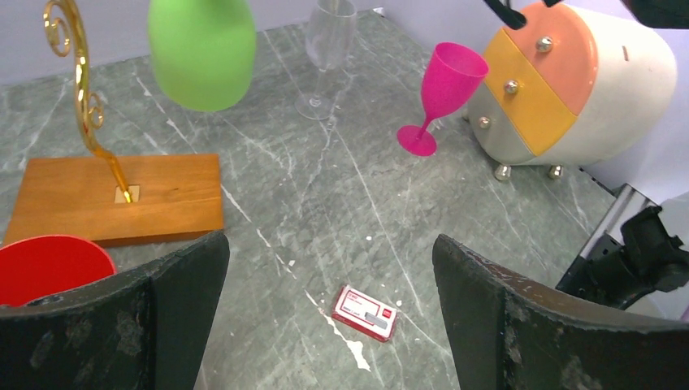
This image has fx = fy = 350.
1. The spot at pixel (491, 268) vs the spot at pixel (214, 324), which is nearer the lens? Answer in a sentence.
The spot at pixel (491, 268) is the nearer one.
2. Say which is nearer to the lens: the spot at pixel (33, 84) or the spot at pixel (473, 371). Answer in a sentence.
The spot at pixel (473, 371) is nearer.
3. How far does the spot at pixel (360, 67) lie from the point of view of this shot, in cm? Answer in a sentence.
The depth is 72.1 cm.
